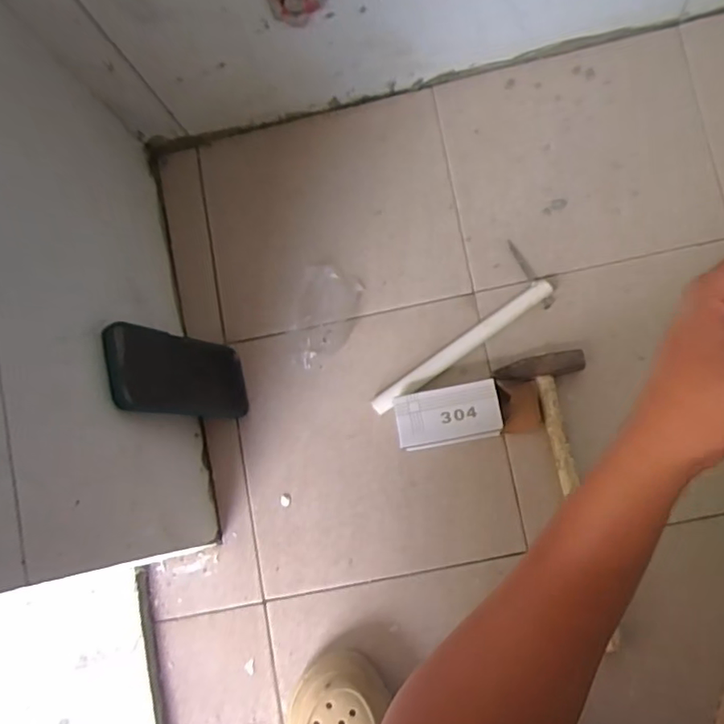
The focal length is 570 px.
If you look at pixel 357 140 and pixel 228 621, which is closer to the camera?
pixel 228 621

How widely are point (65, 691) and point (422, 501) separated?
1.418 ft

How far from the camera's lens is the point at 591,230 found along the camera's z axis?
64.8 cm

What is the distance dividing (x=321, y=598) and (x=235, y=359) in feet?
0.944

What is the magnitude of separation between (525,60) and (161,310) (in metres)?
0.519

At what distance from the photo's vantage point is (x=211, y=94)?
2.204 feet

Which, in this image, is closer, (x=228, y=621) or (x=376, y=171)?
(x=228, y=621)

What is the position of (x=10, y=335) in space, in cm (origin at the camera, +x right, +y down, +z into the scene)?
(-24.5, -1.6, 43.7)

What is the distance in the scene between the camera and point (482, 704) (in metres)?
0.282

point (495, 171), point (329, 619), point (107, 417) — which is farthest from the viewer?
point (495, 171)

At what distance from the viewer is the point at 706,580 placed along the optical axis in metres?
0.540

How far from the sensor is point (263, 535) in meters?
0.639

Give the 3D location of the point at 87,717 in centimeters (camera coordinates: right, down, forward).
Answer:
(-29.5, 38.6, 61.2)

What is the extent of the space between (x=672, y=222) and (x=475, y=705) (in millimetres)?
580

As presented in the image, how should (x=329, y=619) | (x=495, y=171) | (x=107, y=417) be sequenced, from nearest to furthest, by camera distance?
(x=107, y=417) → (x=329, y=619) → (x=495, y=171)

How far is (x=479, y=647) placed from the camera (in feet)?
0.967

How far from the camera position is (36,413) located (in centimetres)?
43.7

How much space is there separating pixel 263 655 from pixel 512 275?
0.509 m

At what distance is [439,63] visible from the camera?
0.686 meters

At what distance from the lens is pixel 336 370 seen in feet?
2.173

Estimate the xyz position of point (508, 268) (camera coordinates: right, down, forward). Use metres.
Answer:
(0.170, -0.106, 0.652)

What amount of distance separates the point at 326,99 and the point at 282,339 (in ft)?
0.938

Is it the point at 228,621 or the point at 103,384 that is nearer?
the point at 103,384
